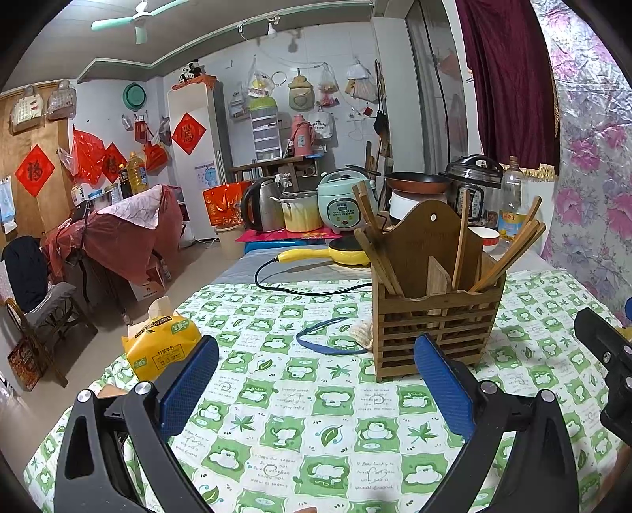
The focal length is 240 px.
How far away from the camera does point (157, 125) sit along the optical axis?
2.024 metres

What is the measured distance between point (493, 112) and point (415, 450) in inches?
45.92

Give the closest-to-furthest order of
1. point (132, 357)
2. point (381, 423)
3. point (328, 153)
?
point (381, 423) < point (132, 357) < point (328, 153)

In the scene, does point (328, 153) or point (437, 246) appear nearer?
point (437, 246)

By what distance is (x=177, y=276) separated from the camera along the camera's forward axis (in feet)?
5.963

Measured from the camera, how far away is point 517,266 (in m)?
0.471

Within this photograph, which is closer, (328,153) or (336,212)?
(336,212)

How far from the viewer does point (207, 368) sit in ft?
0.294

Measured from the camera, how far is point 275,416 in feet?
0.751

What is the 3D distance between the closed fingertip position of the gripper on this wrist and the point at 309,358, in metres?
0.203

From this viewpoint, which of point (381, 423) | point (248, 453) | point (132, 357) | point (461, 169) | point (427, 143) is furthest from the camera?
point (427, 143)

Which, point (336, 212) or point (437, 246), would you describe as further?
point (336, 212)

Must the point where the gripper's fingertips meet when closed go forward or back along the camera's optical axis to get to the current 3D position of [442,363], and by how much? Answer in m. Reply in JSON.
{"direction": "back", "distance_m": 0.052}

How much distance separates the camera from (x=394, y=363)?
10.15 inches

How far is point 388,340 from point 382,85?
91.35 inches

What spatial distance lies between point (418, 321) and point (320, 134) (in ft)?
7.208

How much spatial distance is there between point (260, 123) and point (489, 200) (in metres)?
1.842

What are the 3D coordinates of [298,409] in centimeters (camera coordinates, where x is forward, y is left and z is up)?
(23.7, 2.1, -15.5)

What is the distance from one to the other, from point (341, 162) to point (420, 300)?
2.271 m

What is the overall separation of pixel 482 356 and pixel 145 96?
3.511 meters

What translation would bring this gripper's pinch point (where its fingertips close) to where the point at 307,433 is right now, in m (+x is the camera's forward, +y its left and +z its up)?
(0.075, 0.009, -0.132)

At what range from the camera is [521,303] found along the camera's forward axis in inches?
13.23

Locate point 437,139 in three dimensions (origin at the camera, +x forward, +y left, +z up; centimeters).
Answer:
(183.4, -112.0, 121.1)

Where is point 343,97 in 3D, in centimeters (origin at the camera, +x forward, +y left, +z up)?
(187.9, -25.0, 162.7)

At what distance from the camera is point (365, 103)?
1.878m

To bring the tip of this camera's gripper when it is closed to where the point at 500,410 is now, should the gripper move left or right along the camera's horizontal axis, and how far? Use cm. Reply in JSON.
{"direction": "right", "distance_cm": 5.4}

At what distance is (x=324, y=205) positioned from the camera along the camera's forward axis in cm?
83.3
